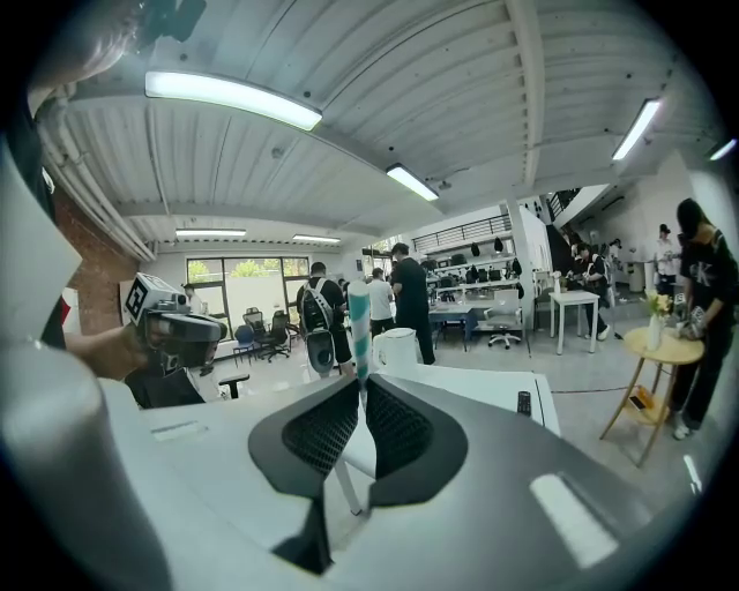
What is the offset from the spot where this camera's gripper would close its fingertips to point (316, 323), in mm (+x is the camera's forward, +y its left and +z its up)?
(1579, 491, -253)

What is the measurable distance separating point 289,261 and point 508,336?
5828mm

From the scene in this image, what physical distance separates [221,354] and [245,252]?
2.782 m

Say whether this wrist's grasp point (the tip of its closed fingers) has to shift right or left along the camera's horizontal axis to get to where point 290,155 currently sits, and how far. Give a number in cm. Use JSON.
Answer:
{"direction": "left", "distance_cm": 85.9}

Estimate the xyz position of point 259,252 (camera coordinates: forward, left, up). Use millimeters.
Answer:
(4491, 3085, 1165)

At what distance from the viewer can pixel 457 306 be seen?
2.999 m

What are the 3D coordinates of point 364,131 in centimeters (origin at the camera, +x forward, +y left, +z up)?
(143.0, 3.0, 167.5)

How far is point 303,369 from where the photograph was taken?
2.936 metres

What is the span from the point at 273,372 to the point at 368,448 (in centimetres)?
323.6

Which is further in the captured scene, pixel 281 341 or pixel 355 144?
pixel 281 341

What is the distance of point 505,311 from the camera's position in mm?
2486

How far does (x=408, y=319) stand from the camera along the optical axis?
2160mm

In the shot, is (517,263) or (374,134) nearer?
(374,134)

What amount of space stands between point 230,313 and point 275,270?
180.6cm

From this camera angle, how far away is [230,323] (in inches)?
160.81

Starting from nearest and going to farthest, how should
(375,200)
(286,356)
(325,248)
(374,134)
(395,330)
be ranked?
1. (395,330)
2. (374,134)
3. (375,200)
4. (286,356)
5. (325,248)

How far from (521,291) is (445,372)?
108.67 inches

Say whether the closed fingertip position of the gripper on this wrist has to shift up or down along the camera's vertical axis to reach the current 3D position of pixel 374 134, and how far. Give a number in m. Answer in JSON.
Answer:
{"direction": "up", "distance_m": 1.745}

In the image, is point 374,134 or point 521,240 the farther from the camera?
point 521,240

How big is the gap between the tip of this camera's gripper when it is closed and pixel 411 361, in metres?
0.711

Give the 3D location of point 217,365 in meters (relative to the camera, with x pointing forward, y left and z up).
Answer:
(3.232, 3.541, -1.719)

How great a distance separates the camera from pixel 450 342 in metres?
2.972

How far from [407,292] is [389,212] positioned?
96.28 inches

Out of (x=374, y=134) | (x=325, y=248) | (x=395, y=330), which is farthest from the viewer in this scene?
(x=325, y=248)

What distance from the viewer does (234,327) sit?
4.161 metres

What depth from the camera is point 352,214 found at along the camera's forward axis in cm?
361.1

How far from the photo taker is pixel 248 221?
260.2 cm
